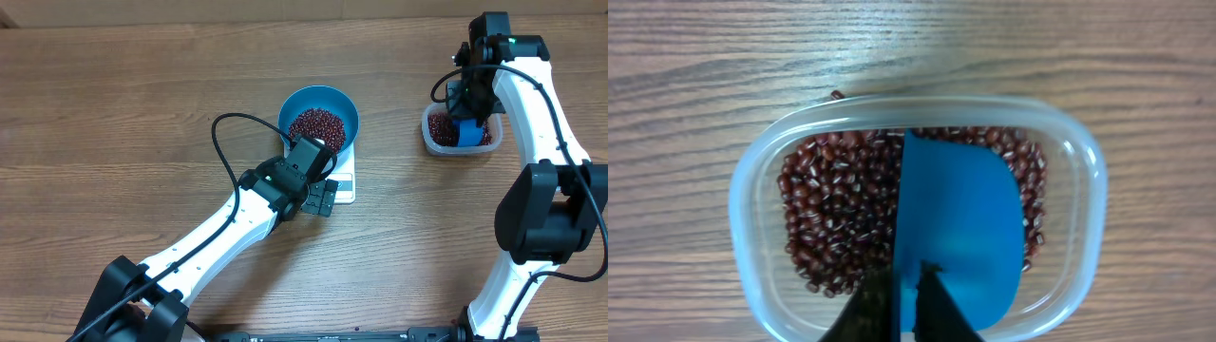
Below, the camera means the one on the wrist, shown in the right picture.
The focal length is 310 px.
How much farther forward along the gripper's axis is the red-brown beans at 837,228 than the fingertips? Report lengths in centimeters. 5.7 cm in the pointing direction.
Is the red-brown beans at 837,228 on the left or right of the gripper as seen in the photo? The answer is left.
